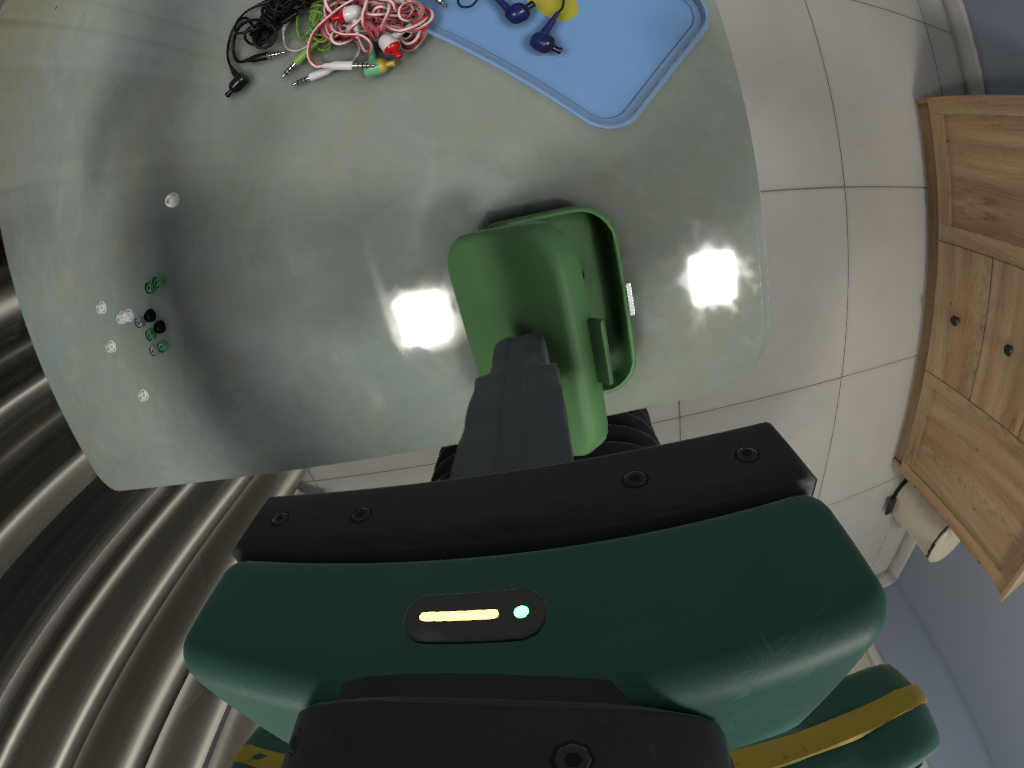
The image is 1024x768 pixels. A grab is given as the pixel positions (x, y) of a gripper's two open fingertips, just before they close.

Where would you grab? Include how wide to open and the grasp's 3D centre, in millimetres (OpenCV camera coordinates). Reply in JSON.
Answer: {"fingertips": [[231, 116], [246, 16]], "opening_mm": 78, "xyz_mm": [-189, -219, 184]}

